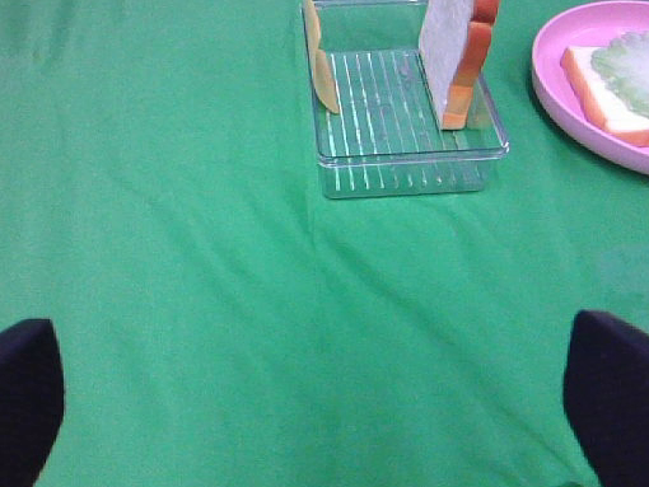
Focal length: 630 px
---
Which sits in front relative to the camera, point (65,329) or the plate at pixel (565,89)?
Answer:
point (65,329)
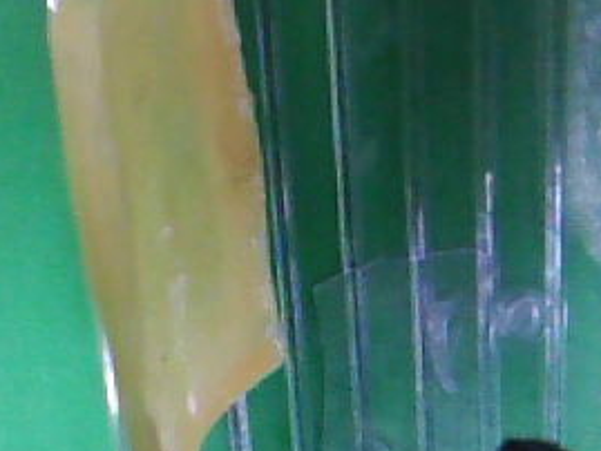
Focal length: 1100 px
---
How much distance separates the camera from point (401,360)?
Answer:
7.8 inches
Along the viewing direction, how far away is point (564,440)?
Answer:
8.2 inches
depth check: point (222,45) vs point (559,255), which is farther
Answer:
point (559,255)
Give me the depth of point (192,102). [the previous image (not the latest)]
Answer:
20.3 inches
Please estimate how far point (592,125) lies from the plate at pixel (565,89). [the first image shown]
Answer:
2.9 inches
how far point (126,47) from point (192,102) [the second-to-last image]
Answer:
3.9 inches
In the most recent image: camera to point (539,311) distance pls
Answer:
7.8 inches
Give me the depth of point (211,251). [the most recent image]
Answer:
6.8 inches
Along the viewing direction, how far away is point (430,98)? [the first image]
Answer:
20.6 inches
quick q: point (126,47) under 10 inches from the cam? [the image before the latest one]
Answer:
no
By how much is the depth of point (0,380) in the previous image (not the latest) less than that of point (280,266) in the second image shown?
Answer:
3.5 inches
